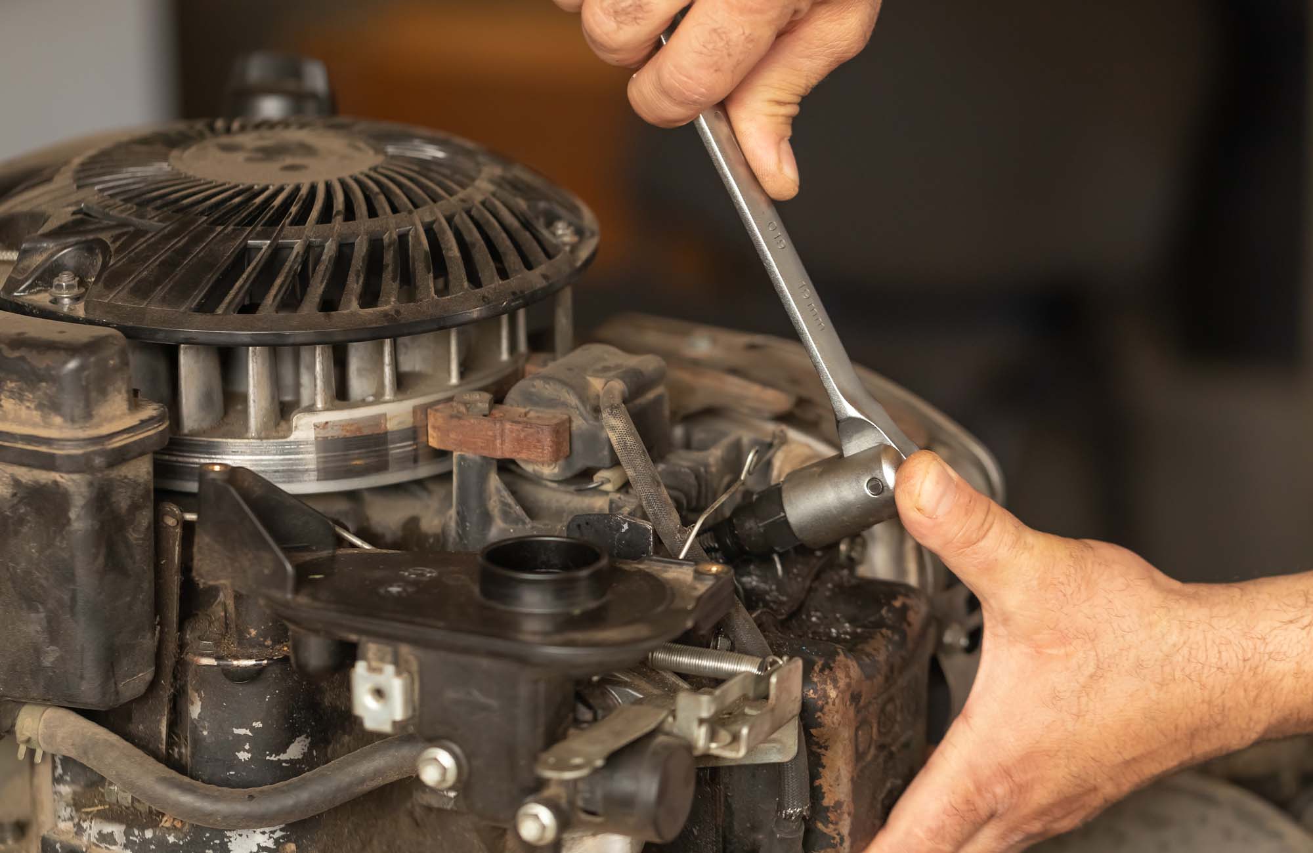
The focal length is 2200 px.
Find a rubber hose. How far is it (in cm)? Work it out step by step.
Location: (214, 796)
Opposite edges: (37, 741), (411, 773)
Size in pixels = sqrt((411 - 37)^2 + (773 - 741)^2) = 375 px
Real size ≈ 11.5 cm
Depth = focal length * real size / size in pixels = 2200 * 11.5 / 375 = 67.5 cm
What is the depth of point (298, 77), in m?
0.958
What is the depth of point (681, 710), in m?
0.645
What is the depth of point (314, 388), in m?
0.731
